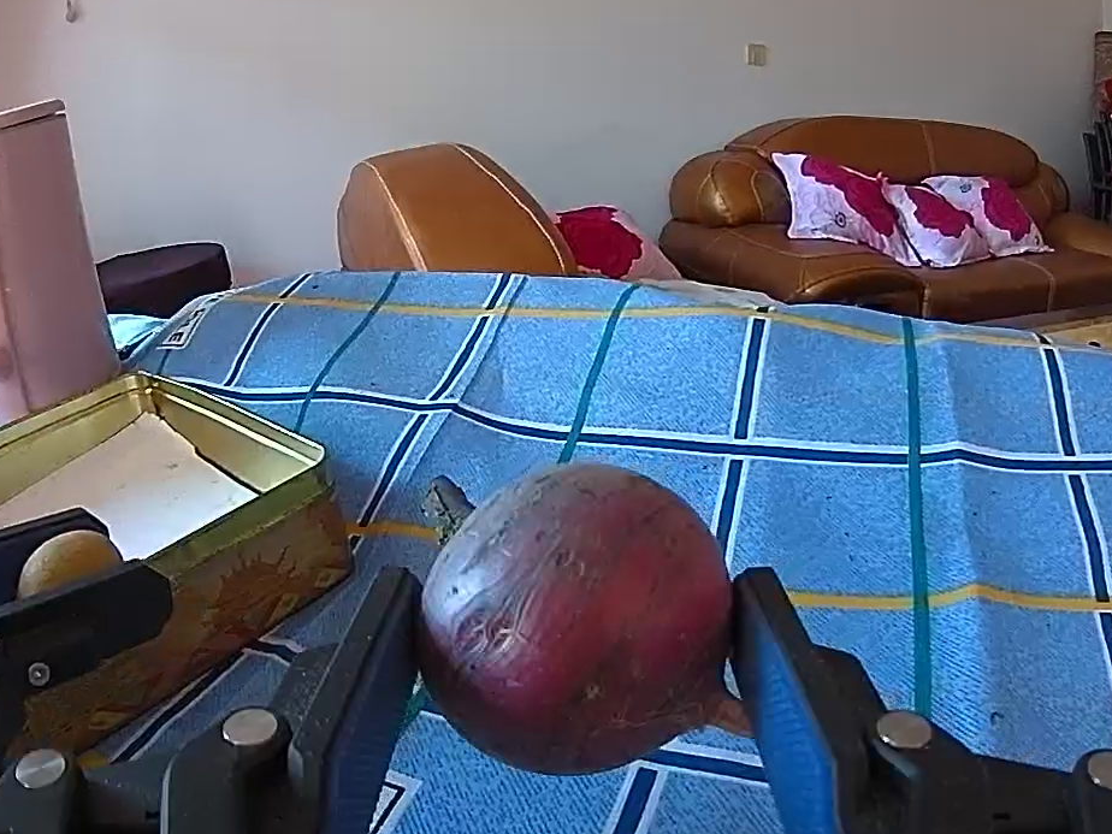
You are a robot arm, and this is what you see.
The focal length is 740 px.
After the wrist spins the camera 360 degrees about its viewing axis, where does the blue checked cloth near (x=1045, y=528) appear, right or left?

Right.

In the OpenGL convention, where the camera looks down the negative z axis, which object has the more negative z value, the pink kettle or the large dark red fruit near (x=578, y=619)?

The pink kettle.

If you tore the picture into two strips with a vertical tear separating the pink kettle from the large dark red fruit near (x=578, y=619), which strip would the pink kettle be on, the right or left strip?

Left.

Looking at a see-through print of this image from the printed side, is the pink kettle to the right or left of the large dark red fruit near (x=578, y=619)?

Left.

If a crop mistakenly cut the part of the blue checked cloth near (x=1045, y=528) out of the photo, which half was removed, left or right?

Right.

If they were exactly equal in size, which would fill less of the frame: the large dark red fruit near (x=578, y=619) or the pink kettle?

The pink kettle.

